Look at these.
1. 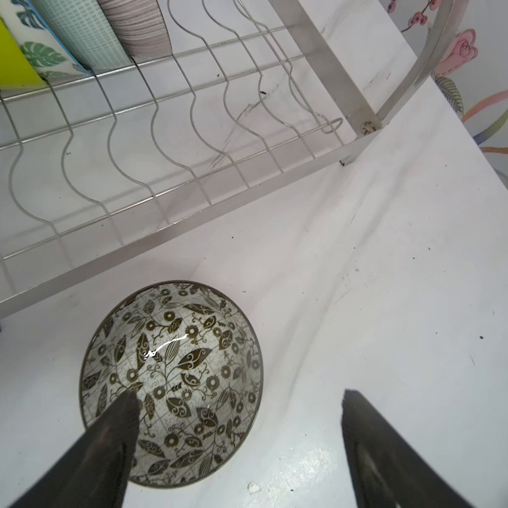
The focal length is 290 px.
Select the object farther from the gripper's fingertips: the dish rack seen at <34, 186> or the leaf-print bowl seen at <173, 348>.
dish rack
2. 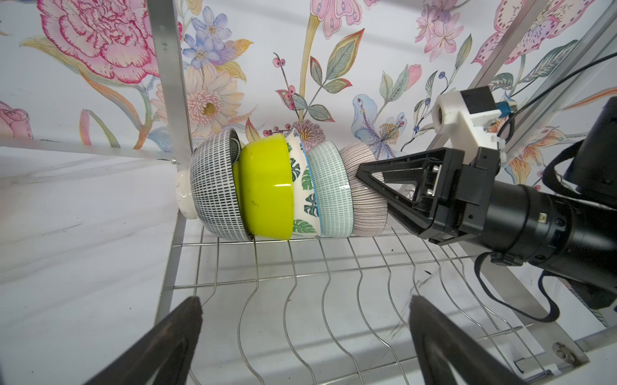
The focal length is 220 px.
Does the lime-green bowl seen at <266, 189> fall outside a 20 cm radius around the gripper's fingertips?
No.
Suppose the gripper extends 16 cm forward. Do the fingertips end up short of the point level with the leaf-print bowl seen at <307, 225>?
No.
